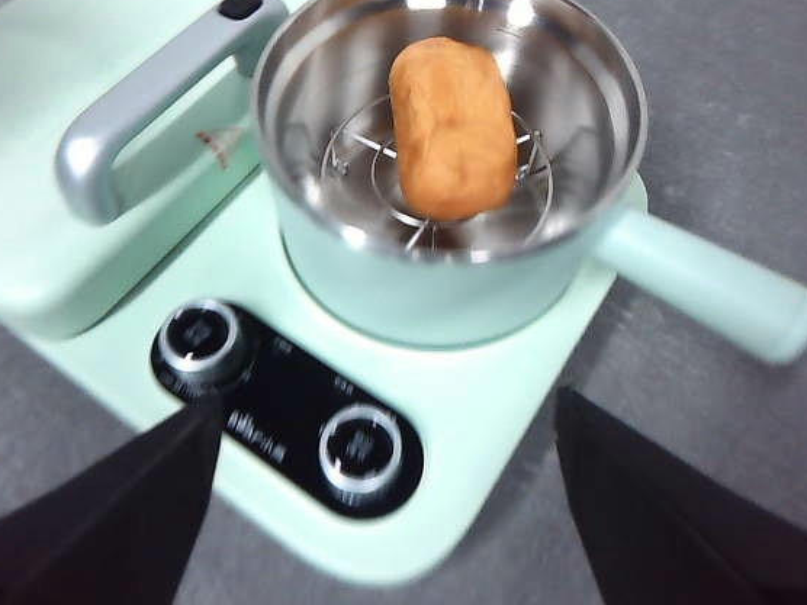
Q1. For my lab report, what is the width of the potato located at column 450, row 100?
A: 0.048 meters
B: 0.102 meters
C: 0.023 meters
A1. A

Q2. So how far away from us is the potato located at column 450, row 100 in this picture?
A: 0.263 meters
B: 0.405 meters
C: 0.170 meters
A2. A

